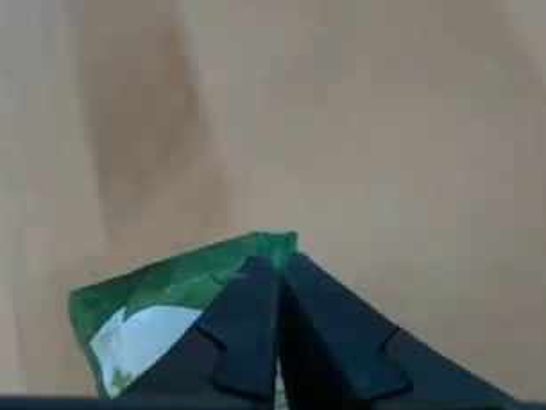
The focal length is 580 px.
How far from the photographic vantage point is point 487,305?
150 mm

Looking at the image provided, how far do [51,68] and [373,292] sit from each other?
14.8 cm

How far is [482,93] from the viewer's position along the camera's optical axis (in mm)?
159

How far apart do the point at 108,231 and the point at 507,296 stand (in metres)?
0.122

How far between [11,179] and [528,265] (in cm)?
17.7

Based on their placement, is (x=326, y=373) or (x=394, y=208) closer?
(x=326, y=373)

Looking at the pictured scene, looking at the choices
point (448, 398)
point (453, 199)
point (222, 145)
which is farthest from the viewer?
point (222, 145)

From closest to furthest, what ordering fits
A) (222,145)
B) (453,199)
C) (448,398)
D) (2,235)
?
1. (448,398)
2. (453,199)
3. (222,145)
4. (2,235)

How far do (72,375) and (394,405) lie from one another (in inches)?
6.19

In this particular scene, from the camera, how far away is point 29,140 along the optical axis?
21.4 centimetres

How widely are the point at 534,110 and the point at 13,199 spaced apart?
0.579 ft

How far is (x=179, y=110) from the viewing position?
0.192 metres

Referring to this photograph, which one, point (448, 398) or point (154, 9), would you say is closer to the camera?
point (448, 398)

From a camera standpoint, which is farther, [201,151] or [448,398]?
[201,151]

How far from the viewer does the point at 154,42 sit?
0.201 m

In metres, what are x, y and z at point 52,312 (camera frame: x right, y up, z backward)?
(-0.077, -0.038, -0.196)

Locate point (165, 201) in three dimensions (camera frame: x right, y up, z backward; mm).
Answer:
(-36, 1, -188)

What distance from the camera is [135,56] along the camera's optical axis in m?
0.203

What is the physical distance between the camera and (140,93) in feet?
0.653

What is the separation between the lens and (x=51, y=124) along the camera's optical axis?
0.212 m

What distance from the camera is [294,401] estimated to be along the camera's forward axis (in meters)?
0.085

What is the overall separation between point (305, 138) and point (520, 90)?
2.28 inches

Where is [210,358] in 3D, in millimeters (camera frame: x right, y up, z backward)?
(-7, -17, -66)
